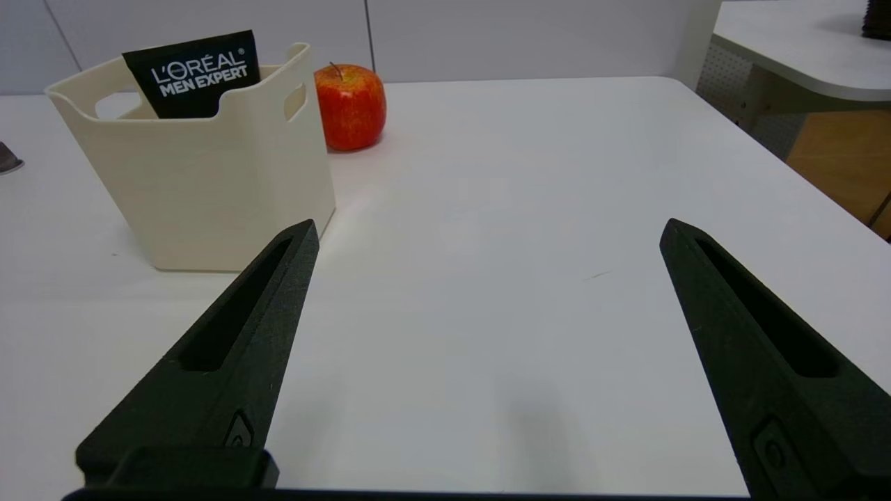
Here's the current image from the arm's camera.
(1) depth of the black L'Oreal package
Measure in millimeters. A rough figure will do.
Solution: 273 millimeters
